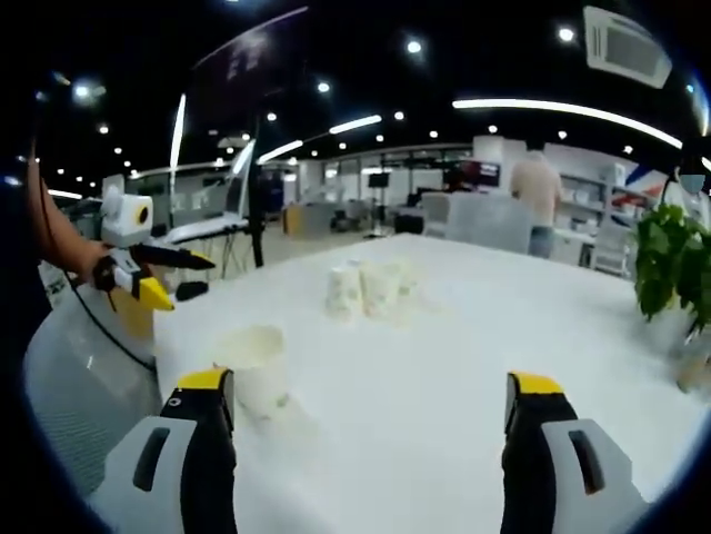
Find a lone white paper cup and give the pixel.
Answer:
[254,368]

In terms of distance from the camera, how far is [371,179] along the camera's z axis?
15.810 ft

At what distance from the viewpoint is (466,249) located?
3.175 feet

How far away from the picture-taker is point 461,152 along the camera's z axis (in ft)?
15.830

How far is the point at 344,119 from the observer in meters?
4.316

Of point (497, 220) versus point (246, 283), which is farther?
point (497, 220)

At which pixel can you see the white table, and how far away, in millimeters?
(444, 366), 282 millimeters

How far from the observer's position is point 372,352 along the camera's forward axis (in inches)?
12.55

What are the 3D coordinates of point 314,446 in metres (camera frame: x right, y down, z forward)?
(-0.047, 0.162, 0.169)

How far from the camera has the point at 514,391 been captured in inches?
2.94

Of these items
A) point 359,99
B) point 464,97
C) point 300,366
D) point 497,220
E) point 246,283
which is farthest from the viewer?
point 359,99

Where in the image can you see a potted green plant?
(672, 261)

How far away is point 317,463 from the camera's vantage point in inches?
5.95

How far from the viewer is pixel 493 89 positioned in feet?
7.952

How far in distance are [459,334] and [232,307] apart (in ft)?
1.432

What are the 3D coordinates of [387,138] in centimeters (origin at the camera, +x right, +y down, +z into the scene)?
(53.6, -340.1, 539.1)

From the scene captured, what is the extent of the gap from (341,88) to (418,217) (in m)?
2.729

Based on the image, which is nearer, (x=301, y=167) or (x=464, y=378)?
(x=464, y=378)

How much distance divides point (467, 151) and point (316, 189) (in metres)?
3.882

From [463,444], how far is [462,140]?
5.964m
